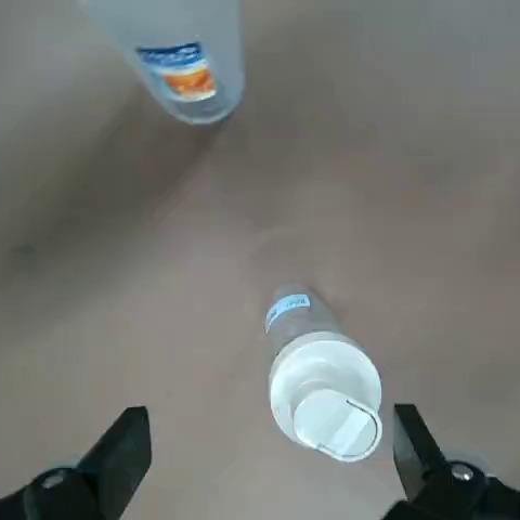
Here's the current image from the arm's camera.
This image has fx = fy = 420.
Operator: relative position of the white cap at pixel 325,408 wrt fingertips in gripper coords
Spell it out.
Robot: Twenty-one millimetres right, fourteen millimetres down, twenty-nine millimetres forward
